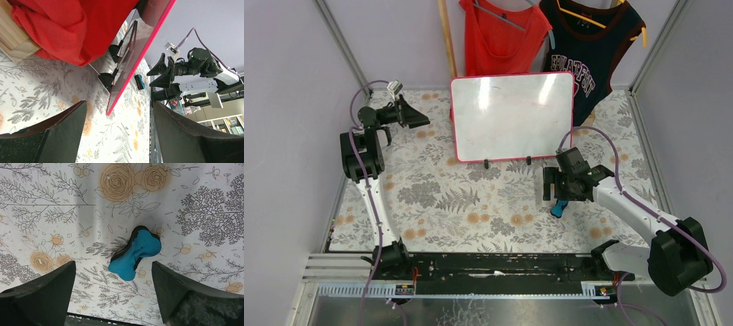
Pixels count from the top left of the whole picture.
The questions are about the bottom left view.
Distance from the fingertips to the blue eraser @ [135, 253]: 1.6in.
